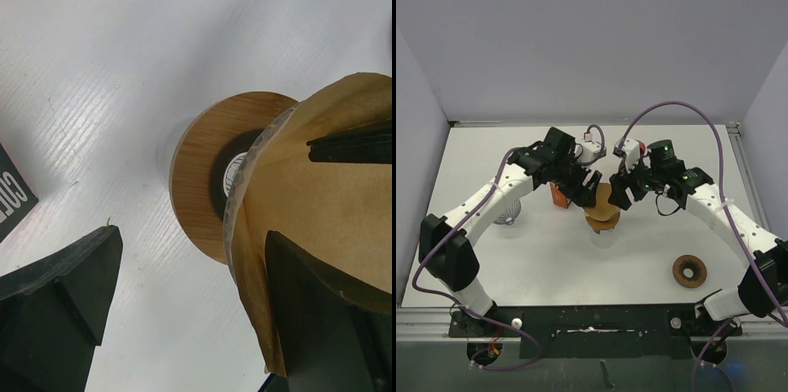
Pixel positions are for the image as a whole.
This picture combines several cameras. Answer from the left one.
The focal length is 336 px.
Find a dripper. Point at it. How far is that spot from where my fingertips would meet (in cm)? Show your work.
Where the fingertips would meet: pixel (192, 234), depth: about 15.0 cm
Dripper: pixel (198, 174), depth: about 17.8 cm
Forward = object depth - fingertip depth = 17.8 - 15.0 = 2.8 cm
Right of the fingertips: about 0.2 cm
Down from the fingertips: about -2.8 cm
Straight-line distance = sqrt(forward^2 + right^2 + down^2) = sqrt(2.8^2 + 0.2^2 + (-2.8)^2) = 4.0 cm
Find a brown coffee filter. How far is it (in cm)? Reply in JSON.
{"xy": [344, 203], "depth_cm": 15.2}
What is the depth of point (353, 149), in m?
0.116
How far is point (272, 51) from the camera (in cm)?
32.3
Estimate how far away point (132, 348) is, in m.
0.344
